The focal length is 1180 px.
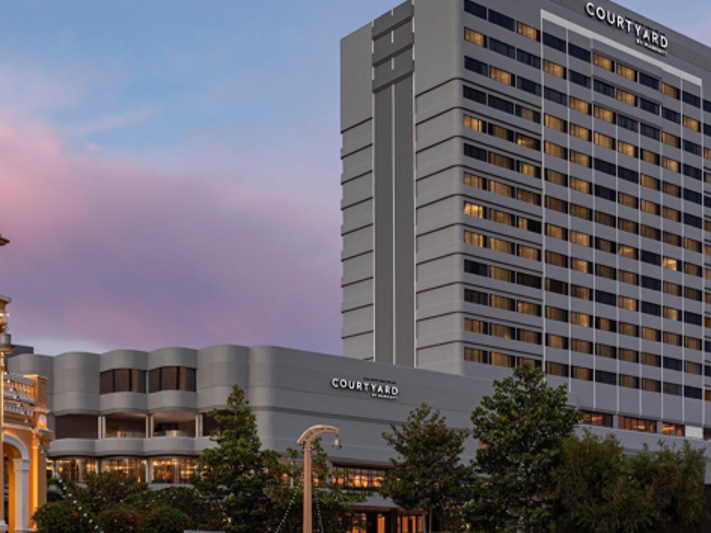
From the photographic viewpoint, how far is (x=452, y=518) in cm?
6946

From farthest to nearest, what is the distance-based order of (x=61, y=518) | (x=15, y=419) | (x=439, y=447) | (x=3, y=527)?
(x=439, y=447) > (x=15, y=419) > (x=61, y=518) > (x=3, y=527)

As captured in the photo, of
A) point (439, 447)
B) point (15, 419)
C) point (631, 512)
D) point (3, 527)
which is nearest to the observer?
point (3, 527)

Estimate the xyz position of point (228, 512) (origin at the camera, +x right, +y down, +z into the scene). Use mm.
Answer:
(-6714, 13001, 61648)

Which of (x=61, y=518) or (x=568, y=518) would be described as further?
(x=568, y=518)

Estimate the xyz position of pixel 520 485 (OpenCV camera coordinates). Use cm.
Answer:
(915, 1219, 6586)

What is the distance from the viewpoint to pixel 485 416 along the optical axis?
70750 mm

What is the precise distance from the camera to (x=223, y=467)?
62491 millimetres

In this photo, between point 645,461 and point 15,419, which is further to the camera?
point 645,461

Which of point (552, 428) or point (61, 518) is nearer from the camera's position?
point (61, 518)

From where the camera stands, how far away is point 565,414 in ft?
219

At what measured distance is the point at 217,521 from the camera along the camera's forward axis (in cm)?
6118

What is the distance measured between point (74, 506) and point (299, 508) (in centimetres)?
2759

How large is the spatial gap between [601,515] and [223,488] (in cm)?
2016

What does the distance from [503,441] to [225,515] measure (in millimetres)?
16159

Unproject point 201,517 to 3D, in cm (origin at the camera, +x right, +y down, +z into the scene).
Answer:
(-815, 1325, 6163)

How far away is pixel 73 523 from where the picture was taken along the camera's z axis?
3609cm

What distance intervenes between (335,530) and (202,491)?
8216 mm

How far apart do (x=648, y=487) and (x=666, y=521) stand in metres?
2.08

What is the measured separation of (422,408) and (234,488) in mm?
16879

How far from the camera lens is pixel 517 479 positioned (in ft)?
217

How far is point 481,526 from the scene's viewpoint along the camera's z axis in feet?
225

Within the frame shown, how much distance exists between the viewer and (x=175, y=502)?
204 ft
